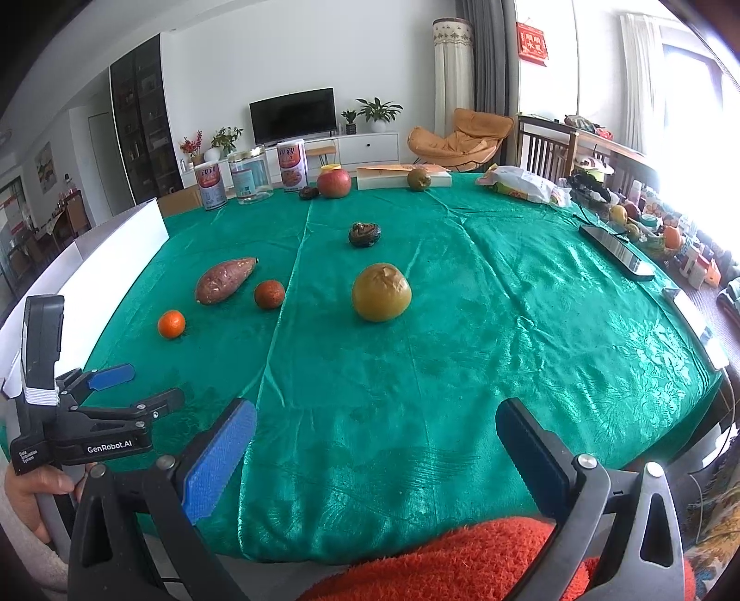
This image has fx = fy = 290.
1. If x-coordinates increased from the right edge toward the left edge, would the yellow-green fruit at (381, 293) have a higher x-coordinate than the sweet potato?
no
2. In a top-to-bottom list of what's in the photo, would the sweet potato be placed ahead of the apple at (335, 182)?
no
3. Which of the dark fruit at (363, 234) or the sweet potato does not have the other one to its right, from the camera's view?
the dark fruit
